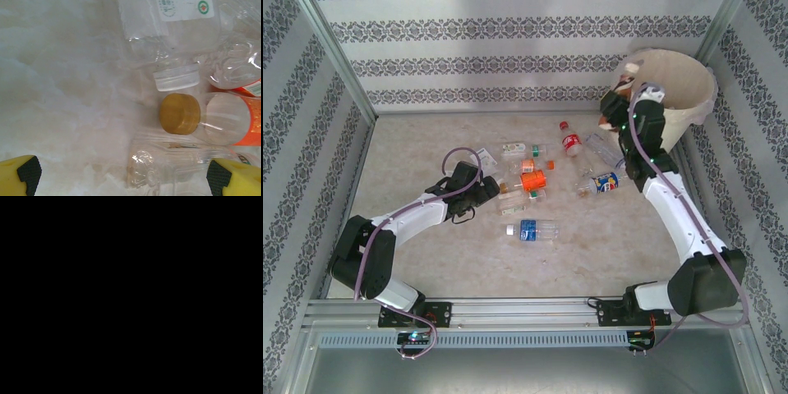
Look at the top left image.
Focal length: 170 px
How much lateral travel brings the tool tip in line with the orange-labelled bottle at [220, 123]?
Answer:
About 10.6 cm right.
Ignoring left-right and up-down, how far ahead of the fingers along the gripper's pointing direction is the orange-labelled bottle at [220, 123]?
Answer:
8.8 cm from the fingertips.
